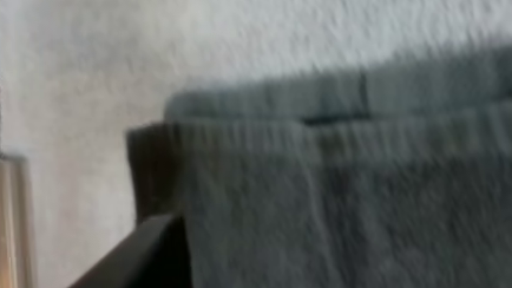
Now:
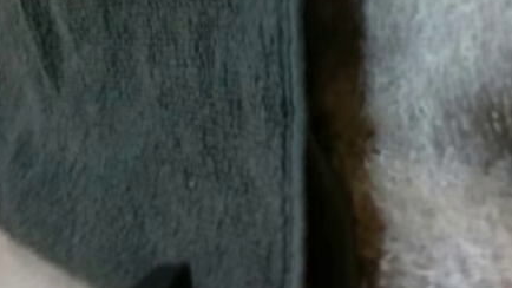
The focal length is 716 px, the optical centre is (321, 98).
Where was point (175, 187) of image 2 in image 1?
out of view
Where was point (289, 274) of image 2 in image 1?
out of view
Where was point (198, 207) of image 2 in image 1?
out of view
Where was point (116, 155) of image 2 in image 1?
out of view
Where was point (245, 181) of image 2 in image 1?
out of view
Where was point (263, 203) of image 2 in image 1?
out of view
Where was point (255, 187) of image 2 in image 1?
out of view
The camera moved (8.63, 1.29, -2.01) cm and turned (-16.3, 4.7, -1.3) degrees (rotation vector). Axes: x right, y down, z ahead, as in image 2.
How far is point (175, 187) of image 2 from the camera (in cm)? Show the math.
Match in image 1: out of view, so can't triangulate
Estimated depth ≈ 17.7 cm
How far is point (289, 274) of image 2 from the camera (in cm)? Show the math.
Match in image 1: out of view, so can't triangulate
Estimated depth ≈ 15.1 cm
